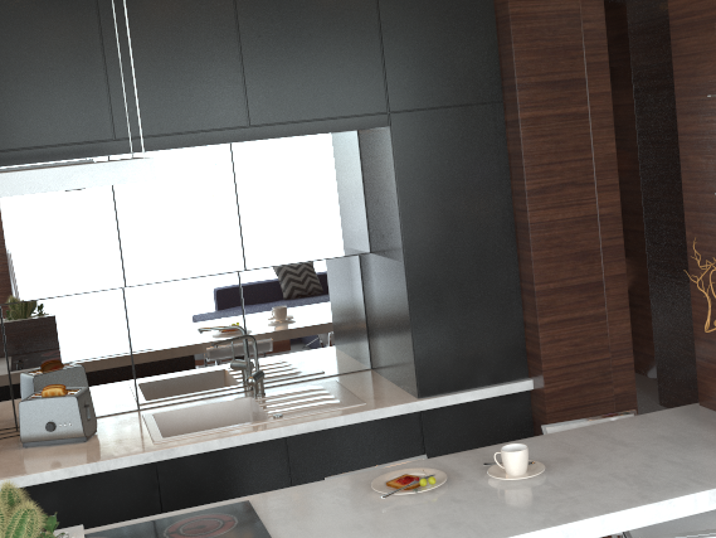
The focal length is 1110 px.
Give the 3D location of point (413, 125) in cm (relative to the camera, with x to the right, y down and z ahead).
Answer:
(22, -57, 441)

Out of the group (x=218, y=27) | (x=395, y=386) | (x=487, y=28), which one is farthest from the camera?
(x=395, y=386)

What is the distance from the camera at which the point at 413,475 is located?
3538 millimetres

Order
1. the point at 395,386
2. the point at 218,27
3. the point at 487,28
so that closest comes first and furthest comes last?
the point at 218,27
the point at 487,28
the point at 395,386

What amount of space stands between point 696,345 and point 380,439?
1.32 m

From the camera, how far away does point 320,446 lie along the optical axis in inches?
175

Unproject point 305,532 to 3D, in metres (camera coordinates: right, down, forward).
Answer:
(-0.15, 0.75, 3.20)

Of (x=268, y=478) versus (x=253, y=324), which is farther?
(x=253, y=324)

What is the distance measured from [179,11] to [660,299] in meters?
3.64

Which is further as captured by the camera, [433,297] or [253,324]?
[253,324]

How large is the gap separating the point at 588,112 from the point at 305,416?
1674mm

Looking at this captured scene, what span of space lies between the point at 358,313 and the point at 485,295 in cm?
77

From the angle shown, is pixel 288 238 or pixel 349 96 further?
pixel 288 238

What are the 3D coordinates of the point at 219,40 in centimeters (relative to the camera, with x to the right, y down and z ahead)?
(-52, -85, 418)

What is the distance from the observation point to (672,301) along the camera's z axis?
21.1 feet

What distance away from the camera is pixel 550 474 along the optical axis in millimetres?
3432

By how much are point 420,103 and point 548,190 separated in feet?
2.04

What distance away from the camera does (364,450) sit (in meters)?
4.49

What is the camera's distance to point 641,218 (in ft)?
23.7

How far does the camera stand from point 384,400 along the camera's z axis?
4.58 m

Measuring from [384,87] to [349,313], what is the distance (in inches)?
47.0

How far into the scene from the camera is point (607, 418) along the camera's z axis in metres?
4.06

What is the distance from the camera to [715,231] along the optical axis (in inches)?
146
